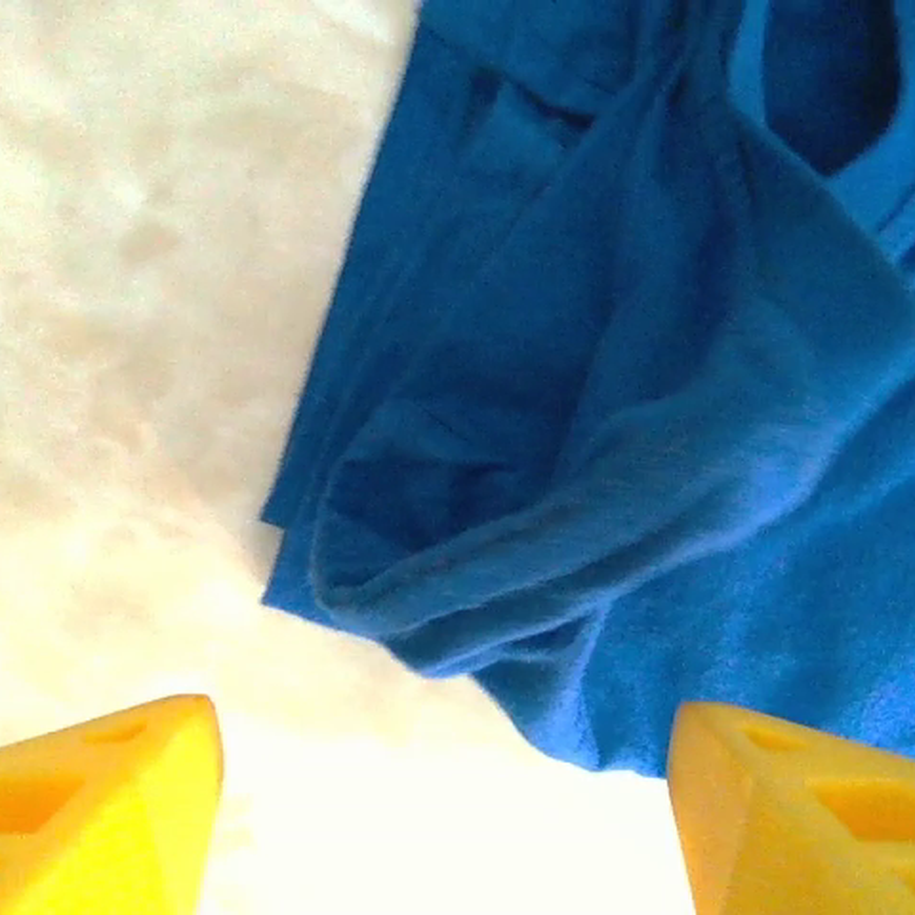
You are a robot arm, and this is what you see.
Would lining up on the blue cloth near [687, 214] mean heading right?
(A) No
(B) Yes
B

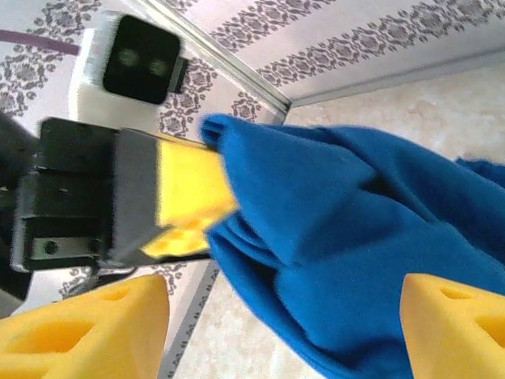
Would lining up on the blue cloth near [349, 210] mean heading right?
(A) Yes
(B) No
A

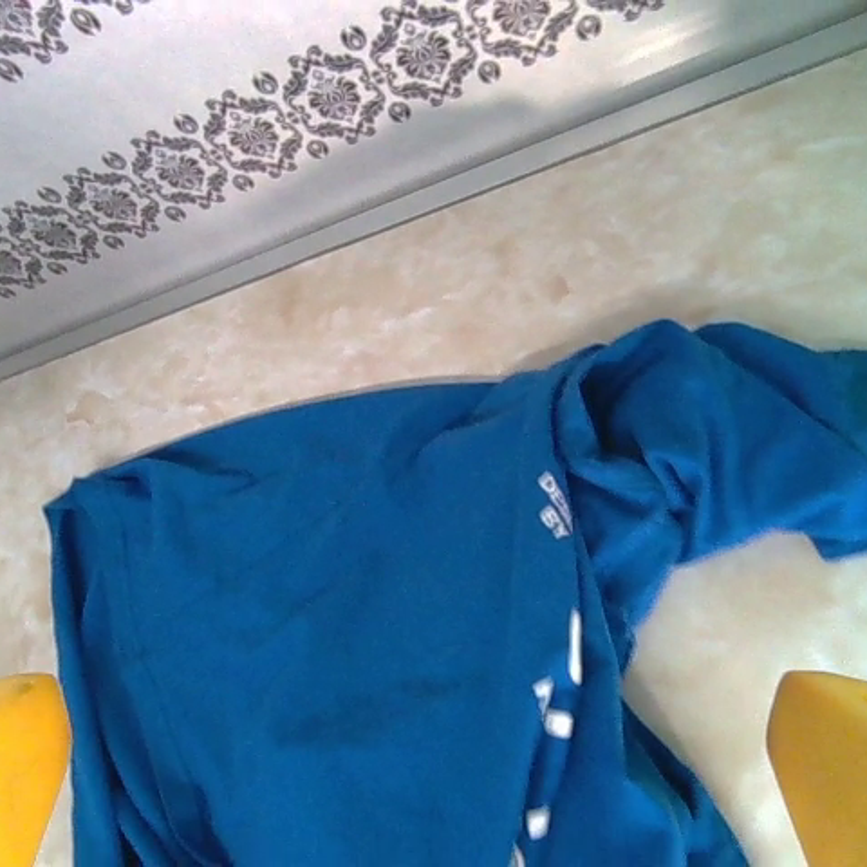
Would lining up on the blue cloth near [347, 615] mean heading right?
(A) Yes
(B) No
B

